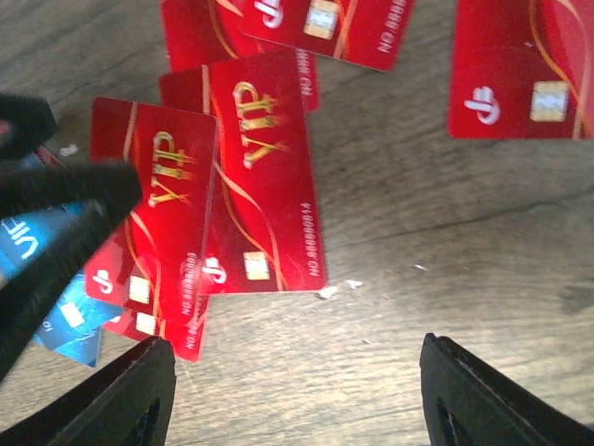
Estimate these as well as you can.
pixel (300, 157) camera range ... 137 millimeters
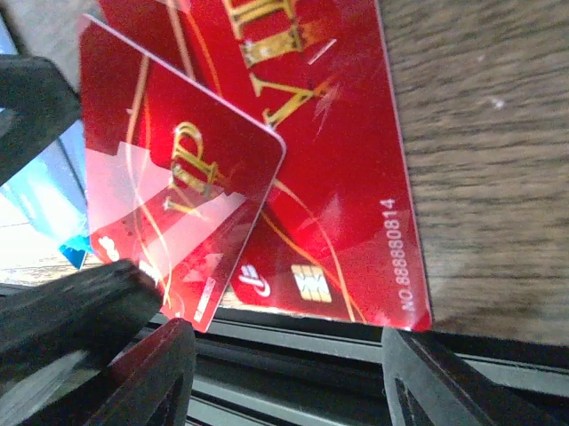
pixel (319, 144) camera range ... 64 millimeters
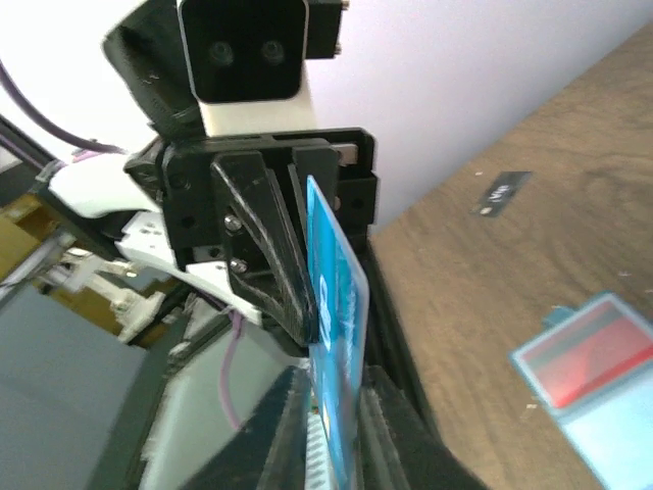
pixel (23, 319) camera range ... 3367 millimeters
